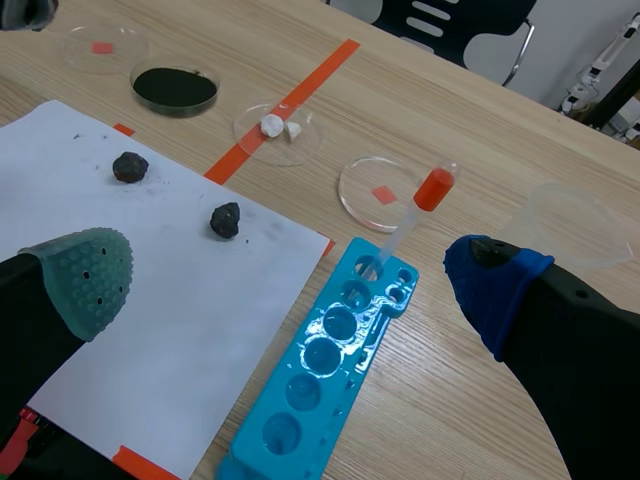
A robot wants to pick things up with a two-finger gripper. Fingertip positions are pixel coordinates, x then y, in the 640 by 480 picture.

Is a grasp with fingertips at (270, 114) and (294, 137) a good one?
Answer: No

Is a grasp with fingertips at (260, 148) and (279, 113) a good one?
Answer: Yes

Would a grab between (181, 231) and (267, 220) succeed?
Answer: Yes

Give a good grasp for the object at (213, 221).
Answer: [[197, 224], [252, 223]]

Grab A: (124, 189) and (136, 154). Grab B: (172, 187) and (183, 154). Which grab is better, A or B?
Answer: A

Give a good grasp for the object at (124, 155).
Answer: [[94, 168], [165, 175]]

